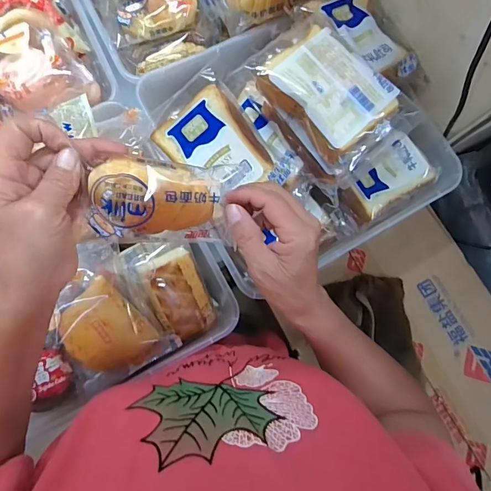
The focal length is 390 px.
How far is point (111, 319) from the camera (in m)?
0.365
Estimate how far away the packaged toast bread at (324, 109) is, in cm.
36.7
